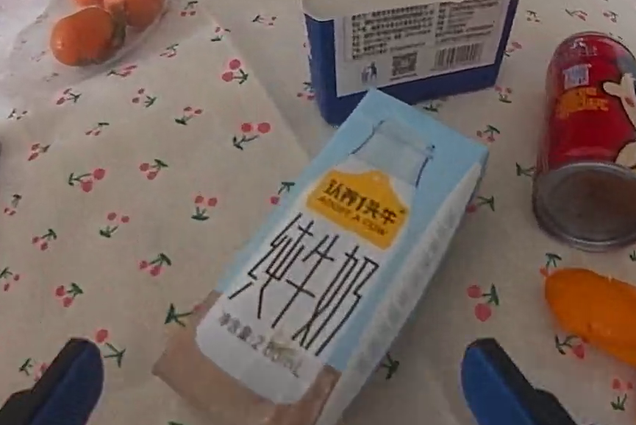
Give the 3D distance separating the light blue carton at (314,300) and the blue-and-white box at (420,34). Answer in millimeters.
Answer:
Straight-line distance, the light blue carton at (314,300) to the blue-and-white box at (420,34): 114 mm.
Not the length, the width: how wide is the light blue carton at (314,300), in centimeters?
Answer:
From the image, the width of the light blue carton at (314,300) is estimated at 4.8 cm.
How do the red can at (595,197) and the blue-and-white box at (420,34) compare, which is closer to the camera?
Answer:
In the comparison between the red can at (595,197) and the blue-and-white box at (420,34), the closer to the camera is the red can.
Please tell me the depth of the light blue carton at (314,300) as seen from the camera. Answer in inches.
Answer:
Measured from the camera, the light blue carton at (314,300) is 4.6 in away.
